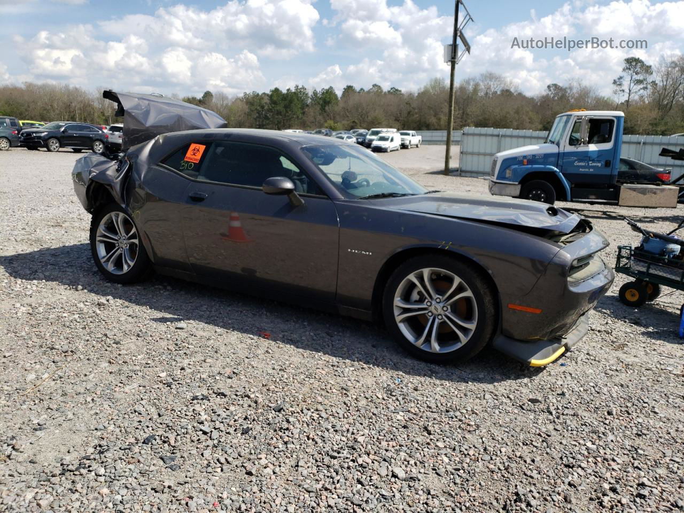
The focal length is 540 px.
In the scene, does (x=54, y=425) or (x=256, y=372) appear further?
(x=256, y=372)

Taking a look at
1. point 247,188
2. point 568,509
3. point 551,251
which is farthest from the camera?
point 247,188

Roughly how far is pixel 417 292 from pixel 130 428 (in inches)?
81.4

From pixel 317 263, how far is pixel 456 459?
191 cm

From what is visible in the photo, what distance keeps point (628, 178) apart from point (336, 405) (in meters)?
12.4

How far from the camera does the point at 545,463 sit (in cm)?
275

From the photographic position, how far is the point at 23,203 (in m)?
10.4

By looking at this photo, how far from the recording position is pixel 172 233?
4.91 m

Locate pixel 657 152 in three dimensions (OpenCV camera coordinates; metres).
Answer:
(13.04, -4.30, 22.28)

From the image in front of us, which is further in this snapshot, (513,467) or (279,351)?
(279,351)

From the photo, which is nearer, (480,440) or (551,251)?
(480,440)

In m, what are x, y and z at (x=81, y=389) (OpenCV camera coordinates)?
(-1.62, 0.83, 3.35)

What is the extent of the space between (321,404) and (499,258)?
1.49 m

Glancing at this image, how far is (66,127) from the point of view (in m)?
29.8

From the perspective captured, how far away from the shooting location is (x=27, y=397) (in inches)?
128

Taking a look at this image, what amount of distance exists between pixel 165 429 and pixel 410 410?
4.56 feet

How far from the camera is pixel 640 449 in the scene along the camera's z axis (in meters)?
2.88

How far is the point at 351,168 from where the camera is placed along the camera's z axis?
4.65 metres

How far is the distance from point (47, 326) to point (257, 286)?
1.71m

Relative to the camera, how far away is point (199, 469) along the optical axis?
8.54 feet

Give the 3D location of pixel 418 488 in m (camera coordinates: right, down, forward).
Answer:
(0.36, 1.08, 2.52)

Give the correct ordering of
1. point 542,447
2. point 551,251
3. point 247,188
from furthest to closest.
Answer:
point 247,188 > point 551,251 > point 542,447

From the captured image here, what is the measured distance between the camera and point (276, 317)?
466 cm
